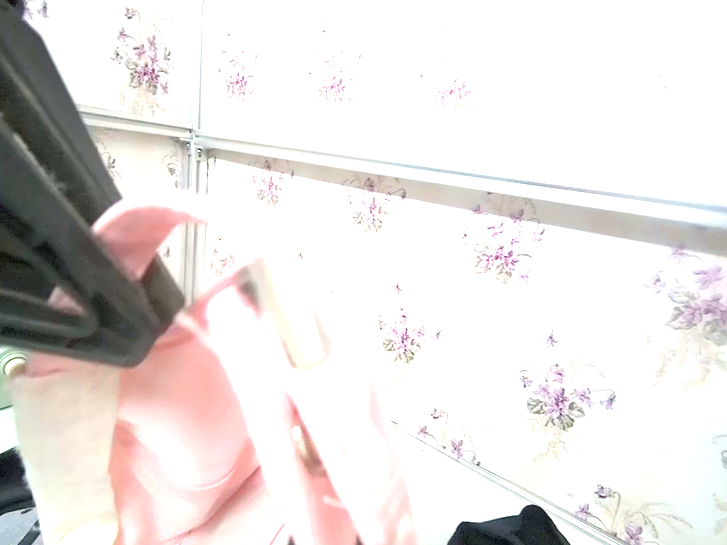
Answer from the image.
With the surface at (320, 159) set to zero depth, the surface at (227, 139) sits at 10.8 cm.
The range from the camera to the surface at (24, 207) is 7.1 cm.
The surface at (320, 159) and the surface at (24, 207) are 61.1 cm apart.
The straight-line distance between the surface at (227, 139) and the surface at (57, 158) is 74.2 cm.
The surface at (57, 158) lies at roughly 8.9 cm from the camera.
